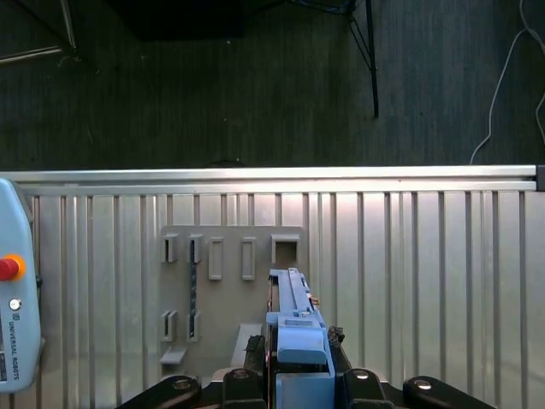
Q1. Work out how far the grey slotted holder at pixel 227,265 is from the camera's viewpoint.
A1. about 481 mm

Q2. Say how far the surface at 417,172 is from the disk at pixel 293,311.
A2. about 406 mm

Q3. Find the depth of the disk at pixel 293,311.
A3. about 152 mm

Q4. How far is the grey slotted holder at pixel 227,265 away from the ribbed metal table at pixel 427,281?
A4. about 293 mm

Q5. the surface at 384,367 vs the surface at 128,53, which is further away
A5. the surface at 128,53

Q6. How far does the ribbed metal table at pixel 427,281 lie from the point of view of this shot?
A6. about 492 mm

Q7. Find the depth of the surface at 26,212.
A7. about 465 mm

Q8. How far back from the lens is the surface at 159,173?
A8. about 493 mm

